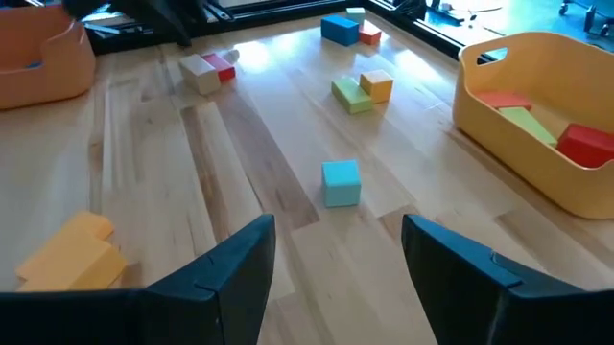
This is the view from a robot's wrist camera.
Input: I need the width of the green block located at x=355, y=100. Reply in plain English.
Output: Looks like 3.2 cm.
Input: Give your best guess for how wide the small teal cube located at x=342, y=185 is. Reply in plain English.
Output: 3.1 cm, roughly.
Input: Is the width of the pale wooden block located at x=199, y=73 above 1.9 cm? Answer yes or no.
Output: yes
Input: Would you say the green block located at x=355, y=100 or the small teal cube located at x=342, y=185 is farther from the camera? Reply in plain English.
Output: The green block sits farther back.
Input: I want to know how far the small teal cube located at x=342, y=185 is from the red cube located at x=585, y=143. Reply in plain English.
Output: ~23.5 cm
